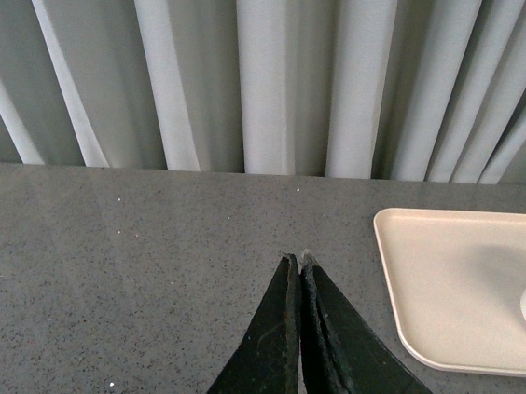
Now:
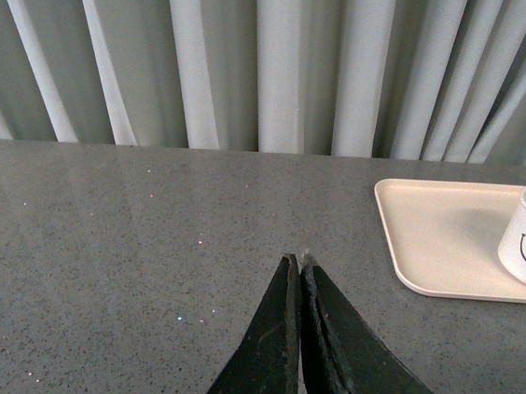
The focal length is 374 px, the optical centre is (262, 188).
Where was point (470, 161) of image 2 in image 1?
[482, 182]
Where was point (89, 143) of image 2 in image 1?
[56, 166]
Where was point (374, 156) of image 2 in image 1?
[373, 177]
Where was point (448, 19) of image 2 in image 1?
[458, 24]
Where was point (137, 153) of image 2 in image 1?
[108, 177]
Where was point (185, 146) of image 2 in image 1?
[162, 168]
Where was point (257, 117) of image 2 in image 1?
[242, 135]
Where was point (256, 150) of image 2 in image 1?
[241, 172]
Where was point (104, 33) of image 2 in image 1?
[61, 45]
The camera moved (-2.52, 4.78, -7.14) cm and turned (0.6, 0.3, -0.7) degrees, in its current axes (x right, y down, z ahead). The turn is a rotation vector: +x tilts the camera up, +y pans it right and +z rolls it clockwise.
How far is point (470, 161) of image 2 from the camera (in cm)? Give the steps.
Match in image 1: (482, 182)
Lens distortion: small
Without the rotation = (482, 182) rotated by (-0.6, -0.3, 0.7) degrees = (479, 189)
Shift in y = 189 - 161 = 28 px
Pixels from centre = 189 - 188 = 1 px
Depth = (focal length × move down - pixels from centre × move ahead) / shift = (374 × 4.78 - 1 × (-7.14)) / 28 = (1787.72 - (-7.14)) / 28 = 1794.86 / 28 = 64.1 cm
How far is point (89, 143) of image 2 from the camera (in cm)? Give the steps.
Match in image 1: (56, 166)
Lens distortion: small
Without the rotation = (56, 166) rotated by (-0.6, -0.3, 0.7) degrees = (54, 167)
Shift in x = 54 - 89 = -35 px
Pixels from centre = 54 - 262 = -208 px
Depth = (focal length × move right - pixels from centre × move ahead) / shift = (374 × (-2.52) - (-208) × (-7.14)) / (-35) = (-942.48 - 1485.12) / (-35) = -2427.6 / (-35) = 69.4 cm
